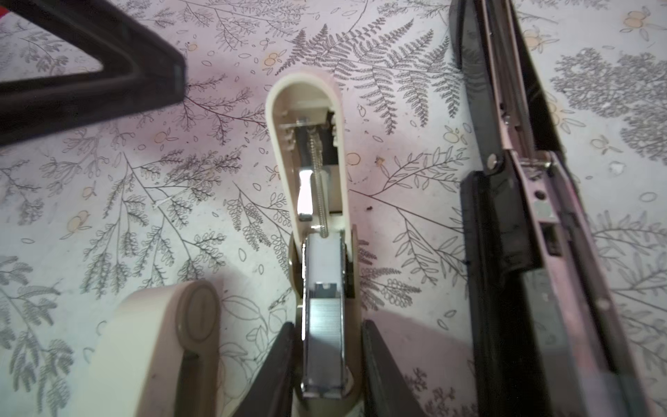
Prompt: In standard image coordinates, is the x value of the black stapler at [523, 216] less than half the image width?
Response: No.

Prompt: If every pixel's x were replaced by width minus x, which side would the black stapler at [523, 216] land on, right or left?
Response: Left.

